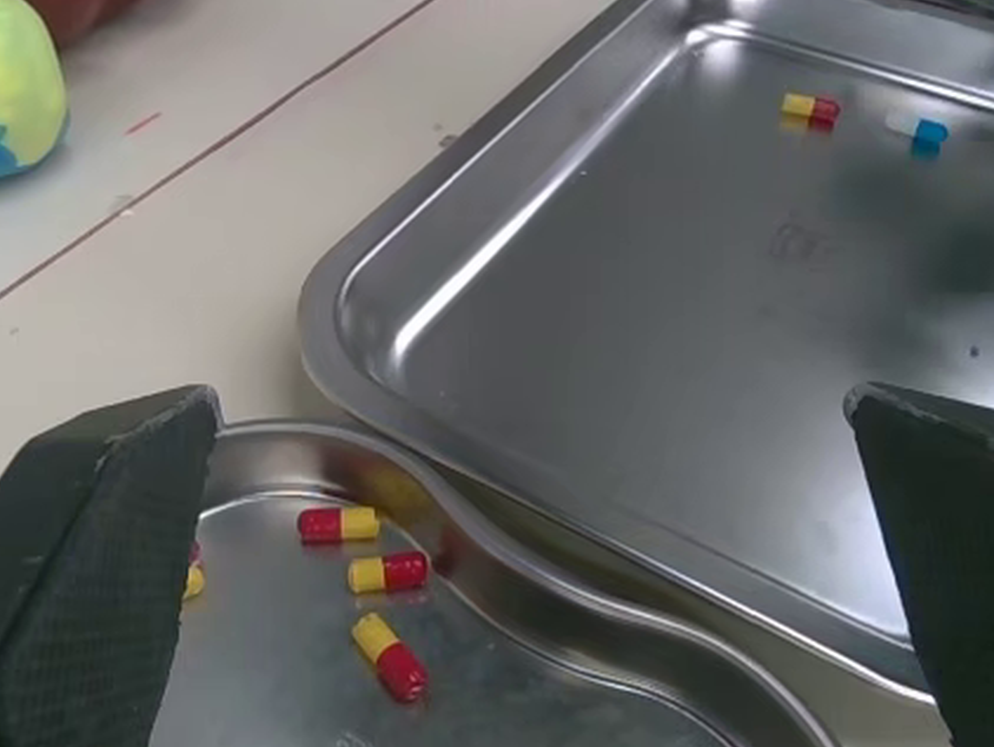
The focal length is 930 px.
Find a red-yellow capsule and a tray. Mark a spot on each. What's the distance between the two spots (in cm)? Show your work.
Red-yellow capsule: pixel (396, 665), depth ≈ 19.4 cm
Tray: pixel (618, 312), depth ≈ 27.9 cm
Offset across the image ≈ 9.8 cm
Depth offset = 27.9 − 19.4 = 8.5 cm
Straight-line distance = √(offset across the image² + depth offset²) = √(9.8² + 8.5²) = 13.0 cm
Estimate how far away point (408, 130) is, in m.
0.344
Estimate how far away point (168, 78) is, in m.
0.371
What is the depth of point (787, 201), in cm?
32.0
